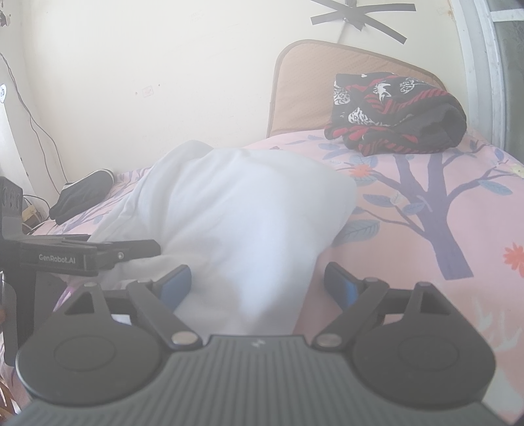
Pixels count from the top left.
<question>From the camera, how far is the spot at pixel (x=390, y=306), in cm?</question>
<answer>7.4</answer>
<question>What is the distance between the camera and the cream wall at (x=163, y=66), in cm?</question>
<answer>42.9</answer>
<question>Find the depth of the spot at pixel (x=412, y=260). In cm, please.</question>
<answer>12.2</answer>
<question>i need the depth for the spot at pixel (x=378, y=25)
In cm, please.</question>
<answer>29.8</answer>
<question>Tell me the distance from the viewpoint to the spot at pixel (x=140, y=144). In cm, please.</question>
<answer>54.3</answer>
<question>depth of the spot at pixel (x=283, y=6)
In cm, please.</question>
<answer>32.3</answer>
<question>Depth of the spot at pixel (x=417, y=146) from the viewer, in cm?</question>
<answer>21.0</answer>
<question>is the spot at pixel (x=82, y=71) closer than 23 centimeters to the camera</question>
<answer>no</answer>
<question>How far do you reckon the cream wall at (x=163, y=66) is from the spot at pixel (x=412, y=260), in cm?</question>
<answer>55.2</answer>
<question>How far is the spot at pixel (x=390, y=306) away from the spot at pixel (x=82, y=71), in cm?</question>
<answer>81.0</answer>
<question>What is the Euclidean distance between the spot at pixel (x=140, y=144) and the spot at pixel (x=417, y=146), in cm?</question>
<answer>58.3</answer>
